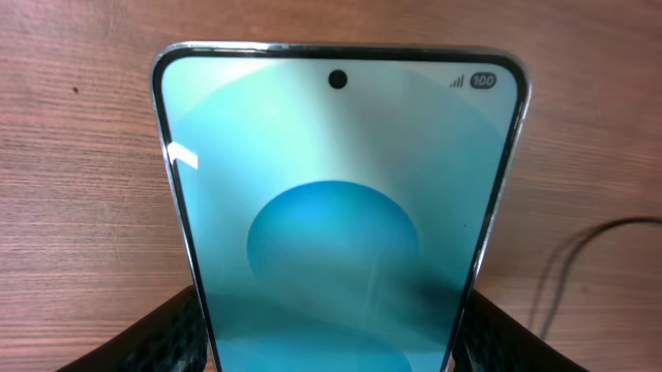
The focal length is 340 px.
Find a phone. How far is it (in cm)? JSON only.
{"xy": [338, 145], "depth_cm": 6.7}
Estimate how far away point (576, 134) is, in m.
0.24
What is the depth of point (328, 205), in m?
0.07
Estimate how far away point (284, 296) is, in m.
0.09
